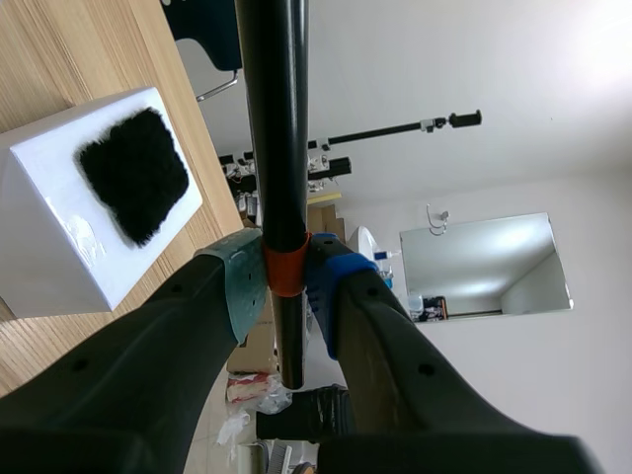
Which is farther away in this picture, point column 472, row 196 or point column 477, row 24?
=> point column 472, row 196
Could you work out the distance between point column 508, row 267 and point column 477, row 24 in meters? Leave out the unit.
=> 1.66
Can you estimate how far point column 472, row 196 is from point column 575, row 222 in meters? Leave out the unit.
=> 0.64
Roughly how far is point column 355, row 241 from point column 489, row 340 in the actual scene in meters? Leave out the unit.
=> 1.05
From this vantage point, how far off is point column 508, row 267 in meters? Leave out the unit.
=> 2.60
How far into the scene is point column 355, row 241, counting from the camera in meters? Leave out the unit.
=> 2.31
